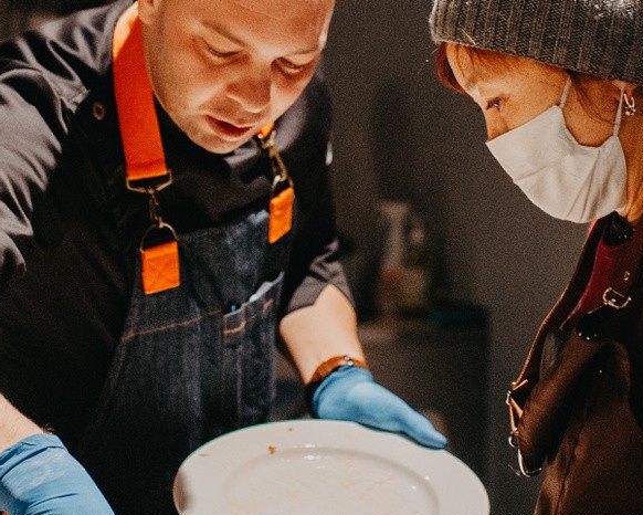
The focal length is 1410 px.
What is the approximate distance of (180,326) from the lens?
1.90m

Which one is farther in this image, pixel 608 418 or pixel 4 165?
pixel 4 165

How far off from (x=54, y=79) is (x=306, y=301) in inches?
23.9

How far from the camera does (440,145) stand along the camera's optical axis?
422cm

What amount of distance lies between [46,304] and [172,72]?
0.35 meters

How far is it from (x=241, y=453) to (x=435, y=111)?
2.63 metres

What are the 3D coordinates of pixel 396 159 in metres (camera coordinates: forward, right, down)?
(4.44, 0.23, -0.30)

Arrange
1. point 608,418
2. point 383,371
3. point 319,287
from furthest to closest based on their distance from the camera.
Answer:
point 383,371
point 319,287
point 608,418

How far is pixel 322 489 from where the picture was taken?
170 centimetres

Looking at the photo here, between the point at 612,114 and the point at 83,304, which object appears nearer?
the point at 612,114

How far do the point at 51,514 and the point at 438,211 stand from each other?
2986 millimetres

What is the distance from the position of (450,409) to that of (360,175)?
96 cm

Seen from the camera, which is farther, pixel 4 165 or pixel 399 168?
pixel 399 168

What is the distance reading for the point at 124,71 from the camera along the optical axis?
1877 millimetres

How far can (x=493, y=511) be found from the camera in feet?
12.7

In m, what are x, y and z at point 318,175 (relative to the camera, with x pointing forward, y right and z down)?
(2.24, 0.00, -0.13)

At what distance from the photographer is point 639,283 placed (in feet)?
4.41

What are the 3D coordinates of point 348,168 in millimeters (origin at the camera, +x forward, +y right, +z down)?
(4690, 88, -292)

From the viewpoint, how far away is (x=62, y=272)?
1.86 meters

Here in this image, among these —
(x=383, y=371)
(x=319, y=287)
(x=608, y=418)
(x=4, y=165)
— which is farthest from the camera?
(x=383, y=371)

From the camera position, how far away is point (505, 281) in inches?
155

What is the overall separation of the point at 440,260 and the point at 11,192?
2.64 m

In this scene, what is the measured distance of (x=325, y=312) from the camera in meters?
2.23
